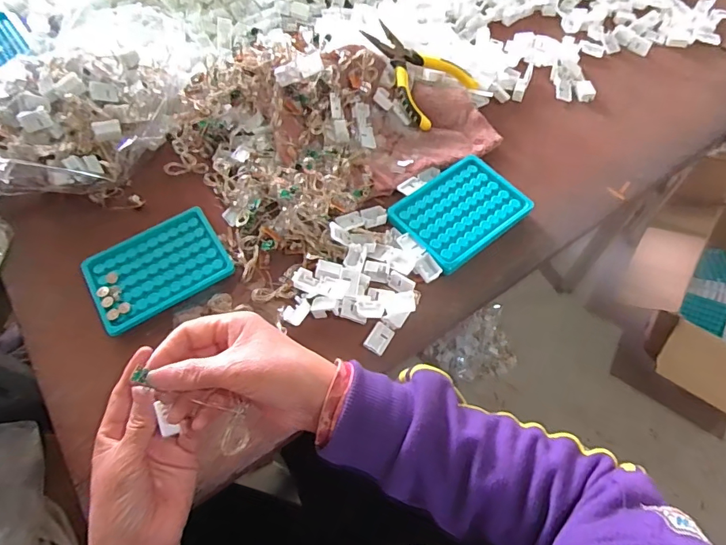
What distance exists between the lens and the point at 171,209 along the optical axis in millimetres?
571

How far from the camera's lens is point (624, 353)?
119.3cm

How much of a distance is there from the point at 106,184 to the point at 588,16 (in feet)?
2.315

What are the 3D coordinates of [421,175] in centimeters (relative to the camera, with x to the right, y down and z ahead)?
(6.8, -11.2, 53.3)

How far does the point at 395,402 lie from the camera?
308 mm

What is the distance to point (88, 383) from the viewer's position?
42.9cm

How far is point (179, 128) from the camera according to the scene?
0.574m

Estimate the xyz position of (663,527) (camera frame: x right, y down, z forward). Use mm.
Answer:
(162, 137, 253)

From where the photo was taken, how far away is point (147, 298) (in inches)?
18.04

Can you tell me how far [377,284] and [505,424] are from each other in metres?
0.195

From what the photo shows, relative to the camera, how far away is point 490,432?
0.310 metres

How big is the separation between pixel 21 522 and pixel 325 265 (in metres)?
0.418

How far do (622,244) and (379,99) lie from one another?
1005 millimetres

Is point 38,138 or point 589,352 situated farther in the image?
point 589,352

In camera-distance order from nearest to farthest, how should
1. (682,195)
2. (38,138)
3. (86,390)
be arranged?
1. (86,390)
2. (38,138)
3. (682,195)

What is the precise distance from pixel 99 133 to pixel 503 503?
0.529m

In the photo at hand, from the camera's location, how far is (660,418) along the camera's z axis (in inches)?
44.23

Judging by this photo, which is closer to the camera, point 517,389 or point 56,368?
point 56,368

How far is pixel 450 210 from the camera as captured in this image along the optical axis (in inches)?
19.78

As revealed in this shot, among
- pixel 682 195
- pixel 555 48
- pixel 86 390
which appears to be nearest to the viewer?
pixel 86 390

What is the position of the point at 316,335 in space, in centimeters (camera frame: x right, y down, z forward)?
(-4.5, 6.1, 44.6)

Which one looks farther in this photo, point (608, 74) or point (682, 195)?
point (682, 195)

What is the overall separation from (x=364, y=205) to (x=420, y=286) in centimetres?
11.7
